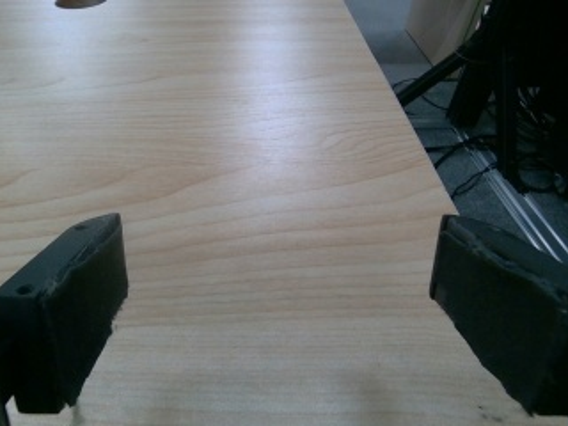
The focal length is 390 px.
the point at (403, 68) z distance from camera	160.2 centimetres
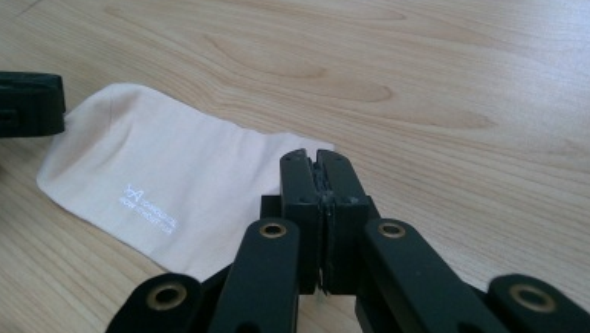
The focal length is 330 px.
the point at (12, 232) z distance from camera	17.4 centimetres
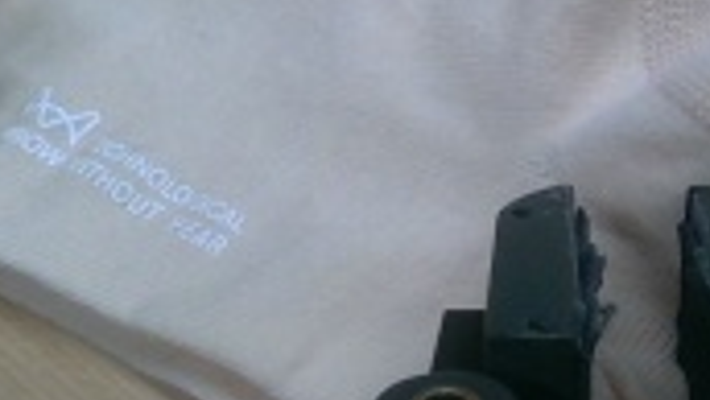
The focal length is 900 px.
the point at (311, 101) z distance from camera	11.9 centimetres
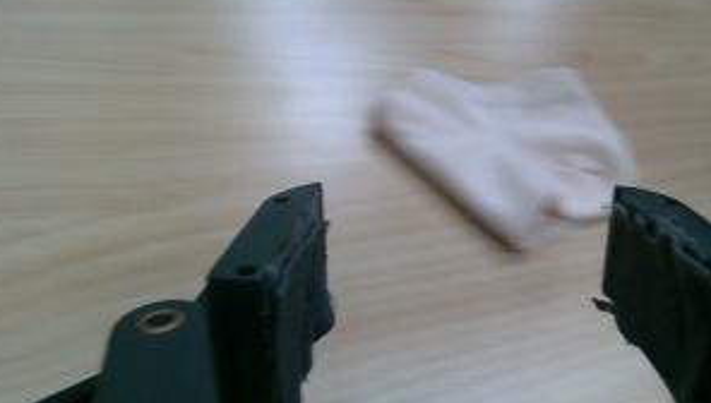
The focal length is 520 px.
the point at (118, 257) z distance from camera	15.7 centimetres
